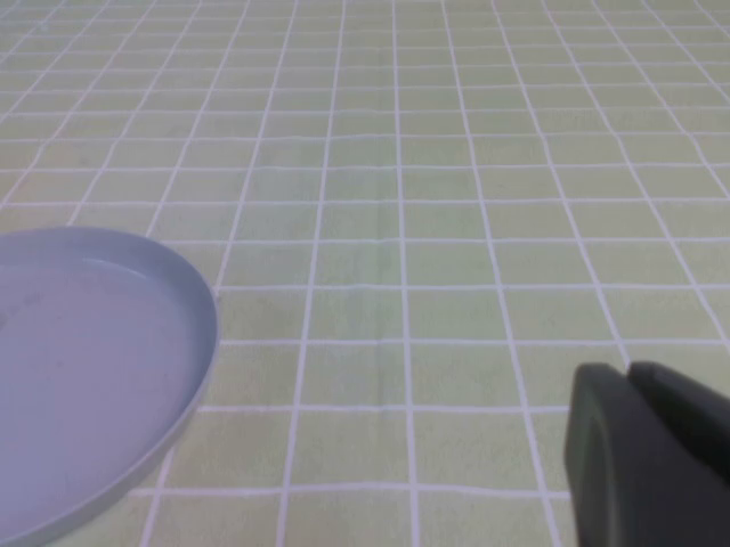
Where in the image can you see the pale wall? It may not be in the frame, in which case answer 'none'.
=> none
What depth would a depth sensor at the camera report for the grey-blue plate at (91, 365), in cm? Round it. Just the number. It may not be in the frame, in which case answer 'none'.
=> 31
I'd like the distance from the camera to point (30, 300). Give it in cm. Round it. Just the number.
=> 35
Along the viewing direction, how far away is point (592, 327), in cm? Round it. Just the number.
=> 33
